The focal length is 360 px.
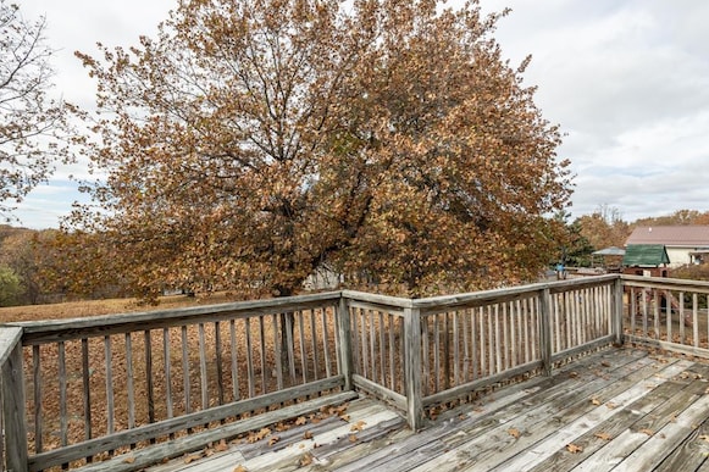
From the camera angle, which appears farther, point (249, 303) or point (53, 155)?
point (53, 155)

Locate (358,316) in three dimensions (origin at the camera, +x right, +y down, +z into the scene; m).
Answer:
(0.04, 0.81, 3.59)

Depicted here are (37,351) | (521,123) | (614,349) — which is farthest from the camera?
(521,123)

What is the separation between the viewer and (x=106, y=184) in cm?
545

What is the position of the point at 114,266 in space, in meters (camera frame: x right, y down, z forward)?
(-3.50, 0.44, 5.22)

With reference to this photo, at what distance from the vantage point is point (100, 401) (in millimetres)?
6491

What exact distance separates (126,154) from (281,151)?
2.21 metres

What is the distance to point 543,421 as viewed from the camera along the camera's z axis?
2999 millimetres

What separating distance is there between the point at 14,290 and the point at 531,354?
21.6 meters

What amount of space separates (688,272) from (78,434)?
775 inches

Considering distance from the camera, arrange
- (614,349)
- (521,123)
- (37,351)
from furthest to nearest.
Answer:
(521,123)
(614,349)
(37,351)

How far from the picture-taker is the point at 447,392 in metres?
3.26

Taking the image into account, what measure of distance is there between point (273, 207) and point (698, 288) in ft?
18.3

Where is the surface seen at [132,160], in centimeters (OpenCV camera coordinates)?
(-323, -110, 520)

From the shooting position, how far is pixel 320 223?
5376mm

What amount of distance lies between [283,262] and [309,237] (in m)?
0.66

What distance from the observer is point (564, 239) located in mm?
7622

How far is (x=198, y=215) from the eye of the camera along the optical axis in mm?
5165

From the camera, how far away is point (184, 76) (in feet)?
19.3

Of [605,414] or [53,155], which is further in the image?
[53,155]

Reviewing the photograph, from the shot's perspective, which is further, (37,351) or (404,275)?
(404,275)

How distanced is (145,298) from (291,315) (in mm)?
3507

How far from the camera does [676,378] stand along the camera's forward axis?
3.82 m
